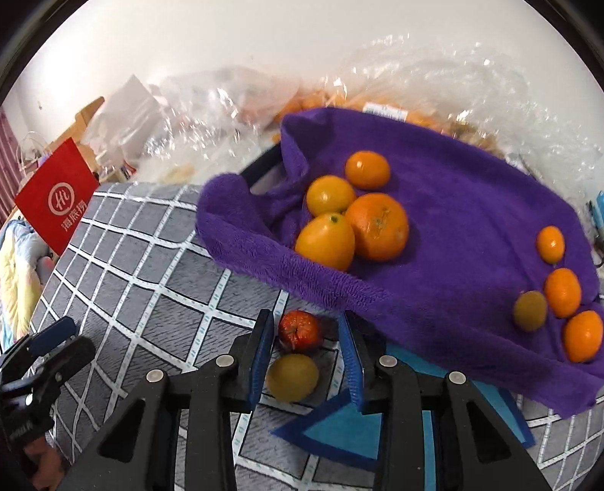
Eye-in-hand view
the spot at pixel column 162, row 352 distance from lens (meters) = 0.115
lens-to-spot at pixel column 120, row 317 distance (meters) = 0.132
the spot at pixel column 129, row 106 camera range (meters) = 0.301
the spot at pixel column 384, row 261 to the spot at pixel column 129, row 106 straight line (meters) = 0.502
